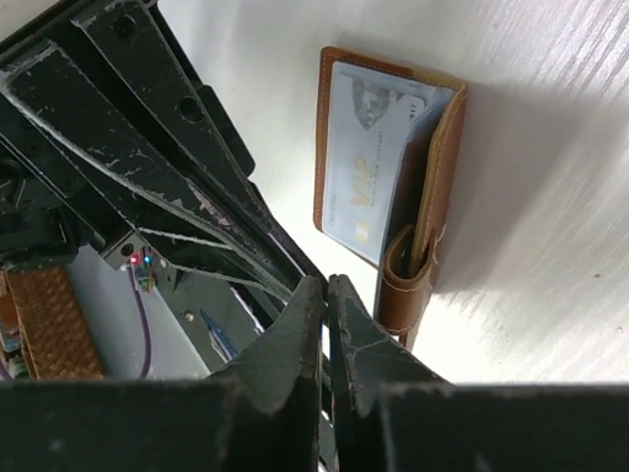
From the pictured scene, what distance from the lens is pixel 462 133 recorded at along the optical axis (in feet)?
0.718

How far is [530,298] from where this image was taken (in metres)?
0.216

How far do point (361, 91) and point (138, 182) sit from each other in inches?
4.55

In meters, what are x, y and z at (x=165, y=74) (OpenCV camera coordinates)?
(-0.050, -0.054, 0.178)

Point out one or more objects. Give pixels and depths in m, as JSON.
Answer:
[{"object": "open brown card holder", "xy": [449, 161], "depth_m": 0.217}]

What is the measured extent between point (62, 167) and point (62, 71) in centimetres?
3.8

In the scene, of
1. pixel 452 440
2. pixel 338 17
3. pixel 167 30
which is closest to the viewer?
pixel 452 440

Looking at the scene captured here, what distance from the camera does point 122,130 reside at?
174 mm

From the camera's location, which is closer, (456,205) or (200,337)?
(456,205)

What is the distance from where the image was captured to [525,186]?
8.02 inches

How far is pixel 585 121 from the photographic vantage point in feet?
0.587

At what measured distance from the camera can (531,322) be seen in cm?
21.8

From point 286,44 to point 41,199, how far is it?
0.172 m

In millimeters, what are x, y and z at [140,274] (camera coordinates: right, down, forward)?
(-175, 39, 543)

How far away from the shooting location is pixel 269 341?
9.6cm

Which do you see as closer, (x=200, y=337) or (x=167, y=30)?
(x=167, y=30)

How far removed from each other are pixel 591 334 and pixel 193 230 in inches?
6.13

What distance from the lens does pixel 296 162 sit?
31.3 cm
